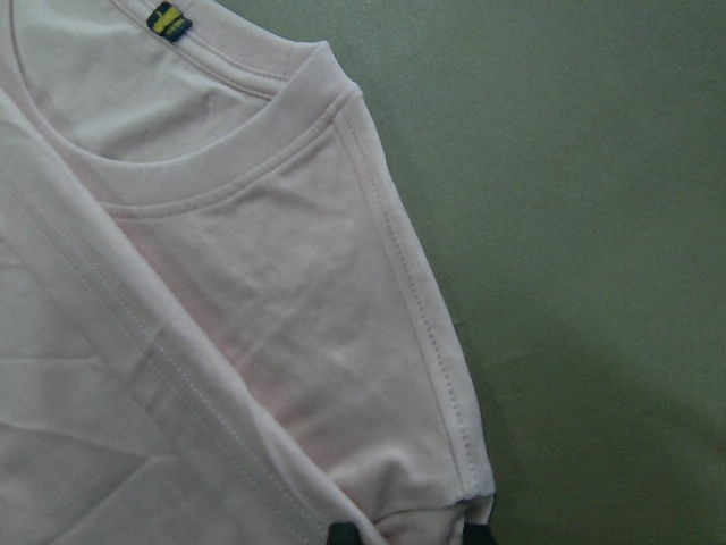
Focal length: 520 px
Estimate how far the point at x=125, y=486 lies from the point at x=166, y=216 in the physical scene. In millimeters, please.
92 mm.
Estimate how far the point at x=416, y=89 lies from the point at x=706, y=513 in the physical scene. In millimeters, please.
153 mm.
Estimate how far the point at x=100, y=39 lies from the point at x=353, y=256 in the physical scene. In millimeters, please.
138 mm.
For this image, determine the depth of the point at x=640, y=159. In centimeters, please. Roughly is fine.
16 cm.
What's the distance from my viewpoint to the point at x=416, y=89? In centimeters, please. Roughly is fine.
18 cm.
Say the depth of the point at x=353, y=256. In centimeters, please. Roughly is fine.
17 cm.
